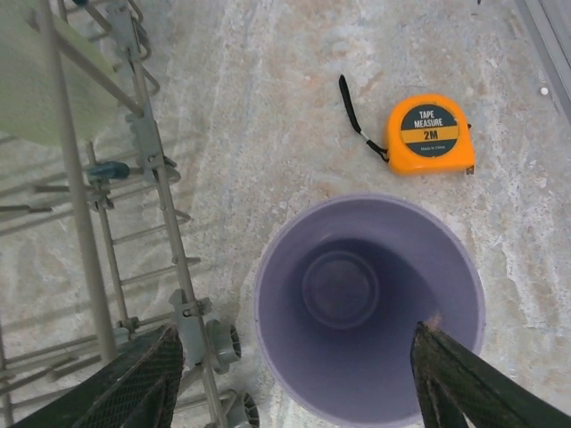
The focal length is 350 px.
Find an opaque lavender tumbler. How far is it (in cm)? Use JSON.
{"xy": [363, 267], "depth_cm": 25.6}
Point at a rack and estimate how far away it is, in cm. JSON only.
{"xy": [119, 173], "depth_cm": 16.5}
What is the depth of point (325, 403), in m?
0.13
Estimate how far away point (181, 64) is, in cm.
29.4
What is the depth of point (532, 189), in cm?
25.9
